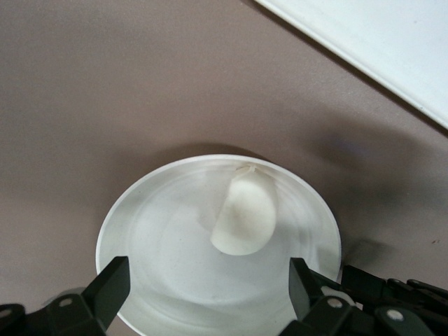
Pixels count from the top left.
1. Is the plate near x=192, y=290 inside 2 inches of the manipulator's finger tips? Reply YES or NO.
NO.
